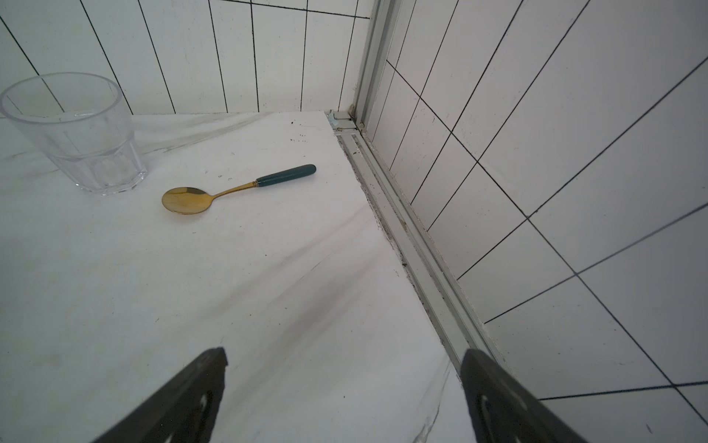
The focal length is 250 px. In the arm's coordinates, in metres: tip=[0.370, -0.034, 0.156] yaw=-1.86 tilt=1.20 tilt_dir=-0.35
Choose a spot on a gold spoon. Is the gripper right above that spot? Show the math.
Gold spoon: pixel (185, 200)
Spot straight below the gripper: (316, 412)
Gap right in the picture ~ -0.167 m
Gap up in the picture ~ 0.177 m
Picture right, in the arm's axes = (cos(yaw), sin(yaw)) = (cos(-1.86), sin(-1.86)) = (-0.285, -0.958)
Picture up, in the arm's axes = (-sin(yaw), cos(yaw)) = (0.958, -0.285)
Move = gap right * picture right + gap up * picture up = -0.167 * (-0.285, -0.958) + 0.177 * (0.958, -0.285) = (0.217, 0.110) m
Target = tip + move = (0.370, -0.034) + (0.217, 0.110) = (0.587, 0.076) m
Distance to move = sqrt(0.217**2 + 0.110**2) = 0.243 m
Lined up (within 0.02 m)? 0.243 >= 0.02, so no
